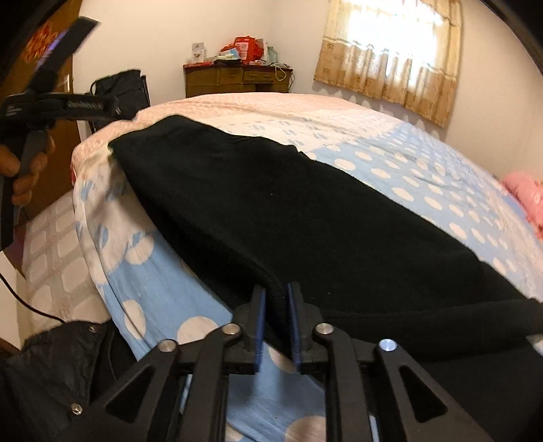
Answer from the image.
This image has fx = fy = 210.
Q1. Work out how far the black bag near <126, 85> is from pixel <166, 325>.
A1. Estimated: 209 centimetres.

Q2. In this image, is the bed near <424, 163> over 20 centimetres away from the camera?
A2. yes

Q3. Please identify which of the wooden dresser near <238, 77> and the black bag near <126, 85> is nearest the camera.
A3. I'd say the black bag.

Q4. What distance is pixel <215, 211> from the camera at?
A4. Approximately 16 centimetres.

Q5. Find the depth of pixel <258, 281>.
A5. Approximately 12 centimetres.

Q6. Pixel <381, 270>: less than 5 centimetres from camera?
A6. no

